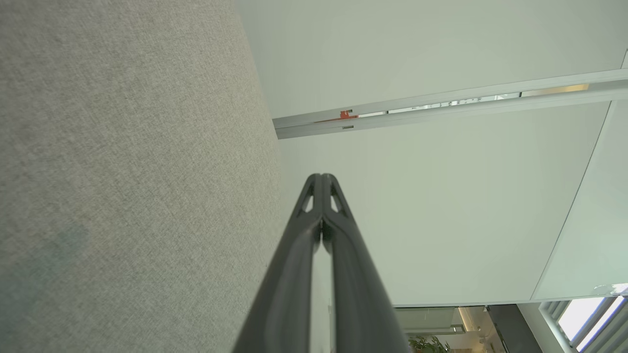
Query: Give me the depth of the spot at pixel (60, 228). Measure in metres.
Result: Approximately 0.113 m.
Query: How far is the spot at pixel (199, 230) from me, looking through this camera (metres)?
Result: Approximately 0.207 m.
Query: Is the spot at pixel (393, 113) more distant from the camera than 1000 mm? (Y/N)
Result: N.
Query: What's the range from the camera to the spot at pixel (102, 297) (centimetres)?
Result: Approximately 12.9 cm.
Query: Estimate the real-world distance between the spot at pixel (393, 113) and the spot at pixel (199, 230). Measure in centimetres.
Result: Approximately 64.8 cm.
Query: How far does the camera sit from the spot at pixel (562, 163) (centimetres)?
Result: Approximately 72.6 cm.
